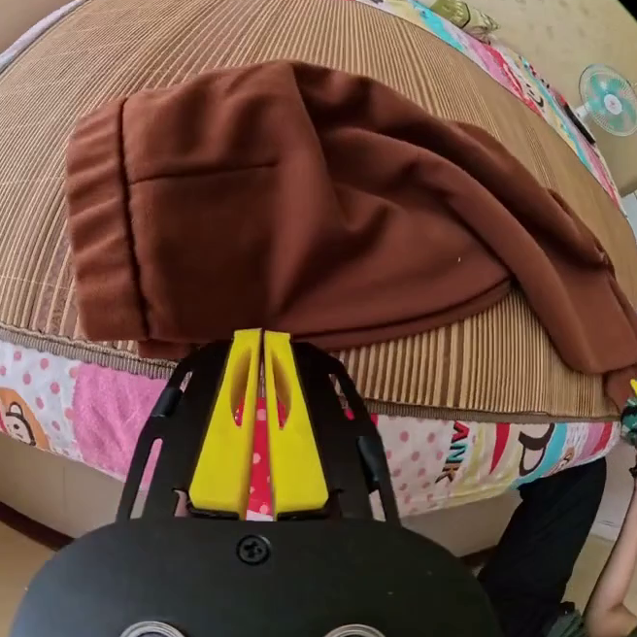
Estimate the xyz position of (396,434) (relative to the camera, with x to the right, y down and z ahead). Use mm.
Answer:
(69, 96, 219)

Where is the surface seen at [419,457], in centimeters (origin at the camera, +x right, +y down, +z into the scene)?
(9.7, 12.3, 22.5)

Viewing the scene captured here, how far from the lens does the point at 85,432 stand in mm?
152

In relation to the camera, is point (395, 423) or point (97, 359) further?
point (395, 423)

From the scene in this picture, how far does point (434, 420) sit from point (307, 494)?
208 millimetres

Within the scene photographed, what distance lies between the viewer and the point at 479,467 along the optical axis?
253mm

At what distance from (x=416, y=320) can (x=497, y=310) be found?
129mm

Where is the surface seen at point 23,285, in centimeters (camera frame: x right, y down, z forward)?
(-25.1, -3.5, 14.6)

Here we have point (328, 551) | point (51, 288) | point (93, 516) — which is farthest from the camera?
point (93, 516)

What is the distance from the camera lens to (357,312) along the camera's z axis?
20.8cm

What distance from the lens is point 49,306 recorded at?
154mm

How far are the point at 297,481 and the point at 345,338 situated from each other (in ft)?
0.489

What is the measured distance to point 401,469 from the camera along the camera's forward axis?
0.718ft

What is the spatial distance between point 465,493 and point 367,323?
252mm

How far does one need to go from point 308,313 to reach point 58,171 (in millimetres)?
288

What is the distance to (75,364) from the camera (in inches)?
6.17

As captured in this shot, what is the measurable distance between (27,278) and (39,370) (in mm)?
85

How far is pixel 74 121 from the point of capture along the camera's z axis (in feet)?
0.605

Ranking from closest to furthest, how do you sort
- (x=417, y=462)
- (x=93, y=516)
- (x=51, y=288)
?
(x=51, y=288) < (x=417, y=462) < (x=93, y=516)

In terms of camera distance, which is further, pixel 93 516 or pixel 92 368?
pixel 93 516

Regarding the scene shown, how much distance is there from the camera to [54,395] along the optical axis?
145 mm

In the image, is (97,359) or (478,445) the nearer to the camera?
(97,359)

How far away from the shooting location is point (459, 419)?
24.2 centimetres
